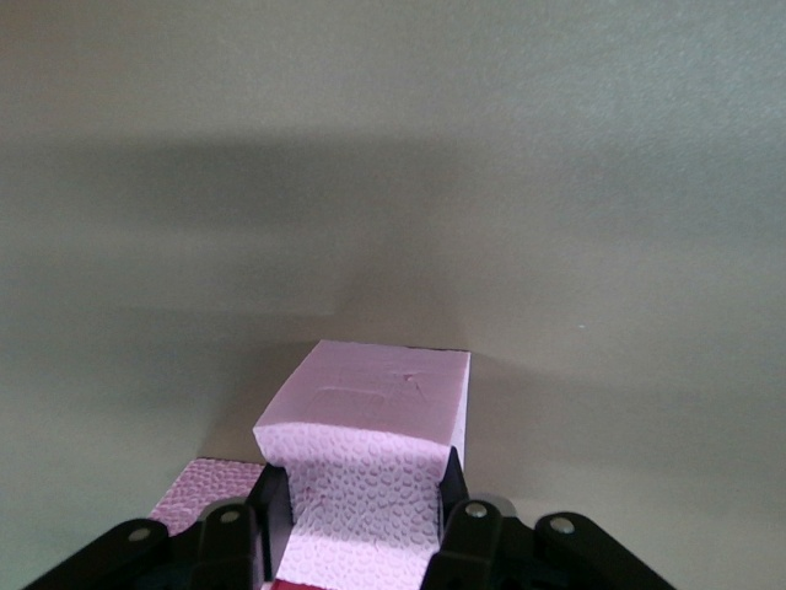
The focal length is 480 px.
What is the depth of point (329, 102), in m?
0.16
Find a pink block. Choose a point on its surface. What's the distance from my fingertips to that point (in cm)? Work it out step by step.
Where the fingertips would meet: at (364, 470), depth ≈ 16.4 cm
Pink block: at (364, 423), depth ≈ 13.3 cm
Ahead = object depth - fingertip depth = 13.3 - 16.4 = -3.1 cm
Right of the fingertips ≈ 0.2 cm
Down from the fingertips ≈ -2.4 cm
Total distance = √(ahead² + right² + down²) = √((-3.1)² + 0.2² + (-2.4)²) = 3.9 cm
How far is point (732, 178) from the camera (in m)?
0.15
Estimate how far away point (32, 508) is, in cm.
25.0
